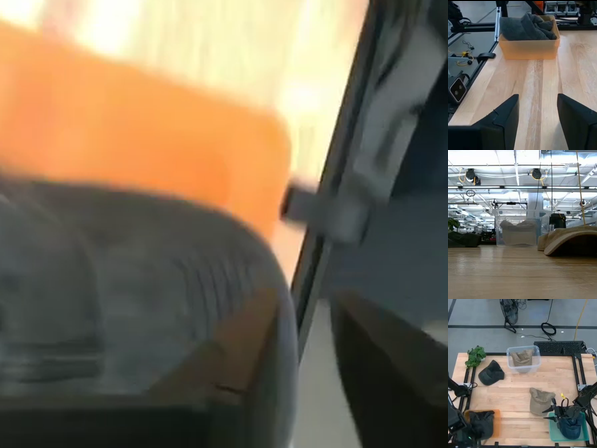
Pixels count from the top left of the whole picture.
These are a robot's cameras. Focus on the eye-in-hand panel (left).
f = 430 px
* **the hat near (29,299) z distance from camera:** 18.8 centimeters.
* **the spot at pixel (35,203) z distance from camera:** 20.1 centimeters.
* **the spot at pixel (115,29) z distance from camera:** 24.9 centimeters.
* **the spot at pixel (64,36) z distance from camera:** 24.3 centimeters.
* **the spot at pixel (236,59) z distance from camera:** 26.7 centimeters.
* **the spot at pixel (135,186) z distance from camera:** 25.3 centimeters.
